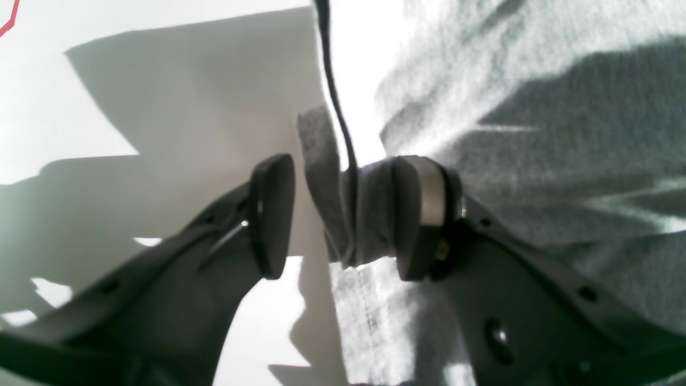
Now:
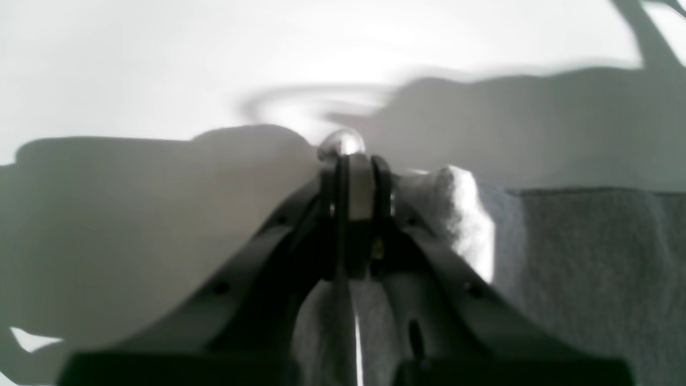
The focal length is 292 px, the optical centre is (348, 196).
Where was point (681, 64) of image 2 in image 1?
out of view
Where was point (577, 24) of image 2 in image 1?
out of view
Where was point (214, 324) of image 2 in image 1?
on the gripper
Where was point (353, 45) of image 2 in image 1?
out of view
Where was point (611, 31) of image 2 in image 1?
out of view
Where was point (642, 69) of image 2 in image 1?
out of view
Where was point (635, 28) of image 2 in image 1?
out of view
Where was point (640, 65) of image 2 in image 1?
out of view
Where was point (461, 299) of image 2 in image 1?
on the gripper
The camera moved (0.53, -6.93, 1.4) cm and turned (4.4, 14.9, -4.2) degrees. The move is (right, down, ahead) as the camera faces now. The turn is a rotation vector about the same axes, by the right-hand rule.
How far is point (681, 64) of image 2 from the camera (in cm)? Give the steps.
In image 1: out of view, so can't triangulate
Depth: about 13.1 cm
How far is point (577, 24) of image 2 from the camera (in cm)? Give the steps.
In image 1: out of view, so can't triangulate
Depth: about 13.2 cm
